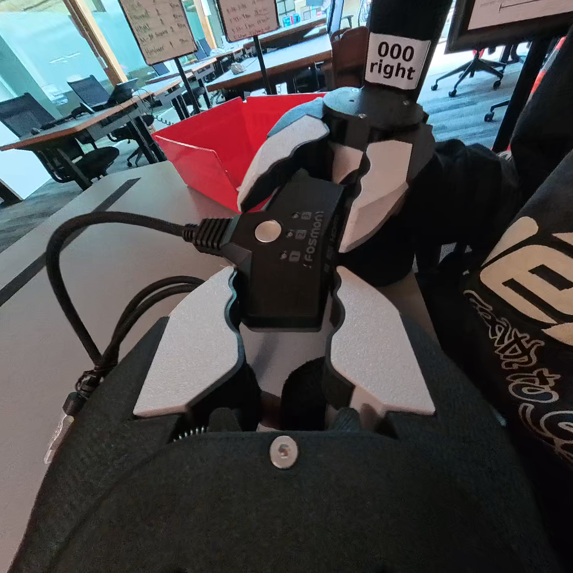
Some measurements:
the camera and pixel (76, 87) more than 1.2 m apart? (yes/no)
yes
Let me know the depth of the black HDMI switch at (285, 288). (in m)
0.114 m.
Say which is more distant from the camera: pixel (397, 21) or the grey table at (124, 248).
That would be the grey table at (124, 248).
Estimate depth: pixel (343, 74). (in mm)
About 1617 mm.
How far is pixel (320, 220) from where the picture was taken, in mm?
128 mm or so.
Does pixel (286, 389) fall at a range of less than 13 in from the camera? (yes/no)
yes
